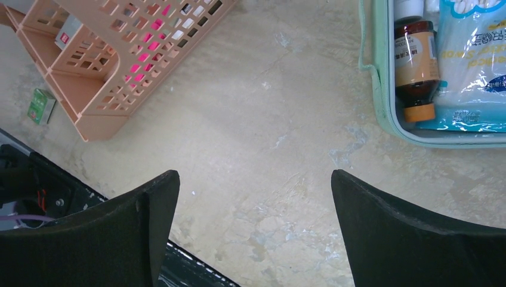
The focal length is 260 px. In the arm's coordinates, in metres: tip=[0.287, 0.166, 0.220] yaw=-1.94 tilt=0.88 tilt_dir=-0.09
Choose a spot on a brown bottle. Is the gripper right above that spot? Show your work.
Brown bottle: pixel (417, 70)
Going straight down, the gripper lands at: (306, 149)
Gap right in the image ≈ 0.117 m
Gap up in the image ≈ 0.085 m
Image right, in the arm's axes = (cos(yaw), sin(yaw)) = (cos(-1.94), sin(-1.94)) = (-0.361, -0.933)
Image up, in the arm's axes = (-sin(yaw), cos(yaw)) = (0.933, -0.361)
Move = gap right · image right + gap up · image up = 0.117 · (-0.361, -0.933) + 0.085 · (0.933, -0.361) = (0.037, -0.140) m
New position = tip + move = (0.287, 0.166) + (0.037, -0.140) = (0.324, 0.026) m
Distance to move = √(0.037² + (-0.140)²) = 0.145 m
Lined up (within 0.02 m)? 0.145 ≥ 0.02, so no
